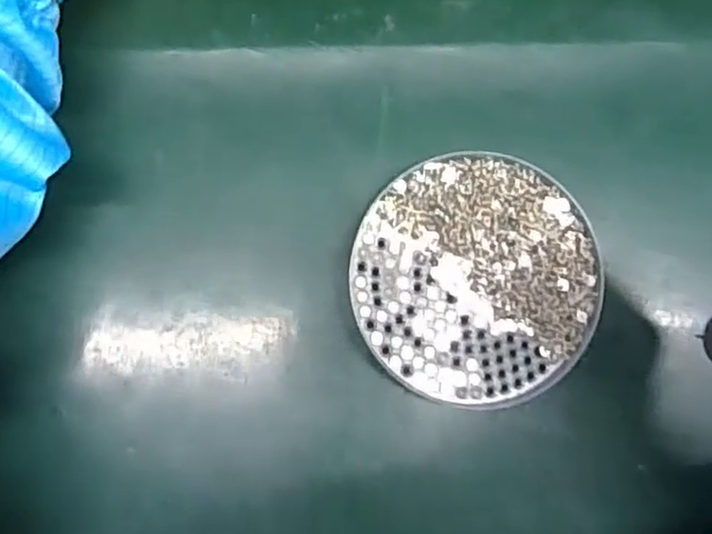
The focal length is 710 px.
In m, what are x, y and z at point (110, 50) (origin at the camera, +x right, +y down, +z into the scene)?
(-0.114, -0.100, 0.328)

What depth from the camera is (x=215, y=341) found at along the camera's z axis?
1.076 feet

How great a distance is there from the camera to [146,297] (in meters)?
0.325

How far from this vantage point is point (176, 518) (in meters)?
0.321

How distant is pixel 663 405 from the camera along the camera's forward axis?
33.6 centimetres

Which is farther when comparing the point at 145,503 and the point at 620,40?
the point at 620,40

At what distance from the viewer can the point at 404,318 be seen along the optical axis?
32.3 centimetres

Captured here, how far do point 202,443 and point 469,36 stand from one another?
233mm

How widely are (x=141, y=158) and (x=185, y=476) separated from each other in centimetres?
14.8

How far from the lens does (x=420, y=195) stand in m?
0.324

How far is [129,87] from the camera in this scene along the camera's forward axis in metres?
0.330

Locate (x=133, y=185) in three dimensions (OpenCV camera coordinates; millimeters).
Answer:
(-103, -38, 327)

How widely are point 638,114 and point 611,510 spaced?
0.636 feet

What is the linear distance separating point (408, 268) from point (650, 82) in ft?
0.514

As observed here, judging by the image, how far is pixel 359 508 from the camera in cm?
32.8

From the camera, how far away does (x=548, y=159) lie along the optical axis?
35.2 centimetres

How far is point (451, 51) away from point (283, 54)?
0.081 metres

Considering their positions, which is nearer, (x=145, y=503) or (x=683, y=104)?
(x=145, y=503)

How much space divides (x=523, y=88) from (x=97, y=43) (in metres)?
0.204

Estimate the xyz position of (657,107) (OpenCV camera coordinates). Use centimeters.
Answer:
(15.0, -8.0, 35.3)
